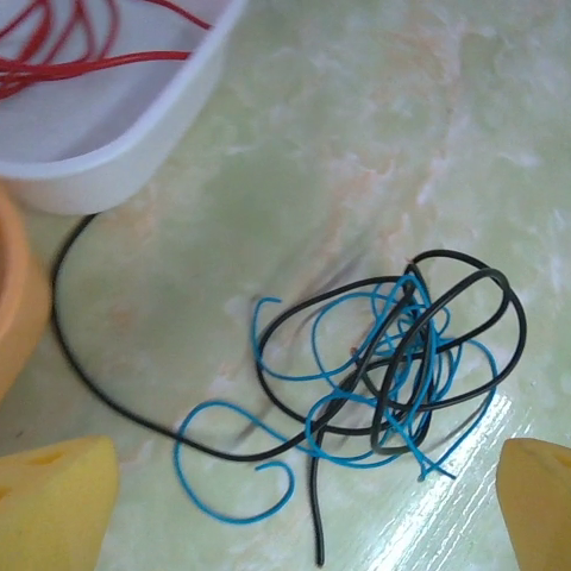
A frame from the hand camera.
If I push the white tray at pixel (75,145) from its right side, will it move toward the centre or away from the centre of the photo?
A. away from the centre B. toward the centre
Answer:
A
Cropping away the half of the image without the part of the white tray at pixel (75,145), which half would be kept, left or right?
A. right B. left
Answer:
B
